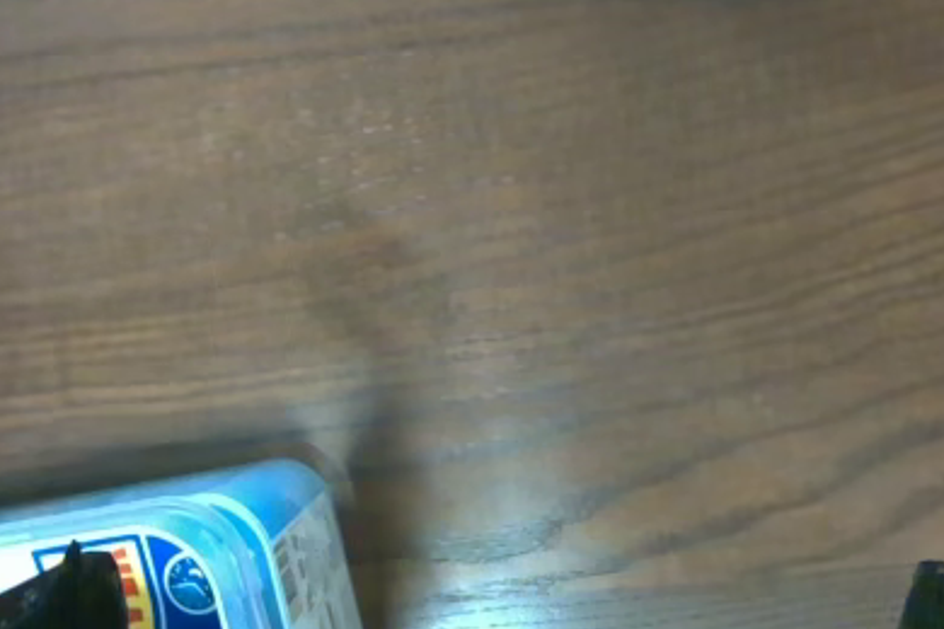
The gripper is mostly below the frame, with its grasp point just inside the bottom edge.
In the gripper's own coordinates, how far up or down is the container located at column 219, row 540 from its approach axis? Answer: 5.1cm down
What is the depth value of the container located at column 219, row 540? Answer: 18.6cm
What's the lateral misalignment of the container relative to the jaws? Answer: 7.0cm left
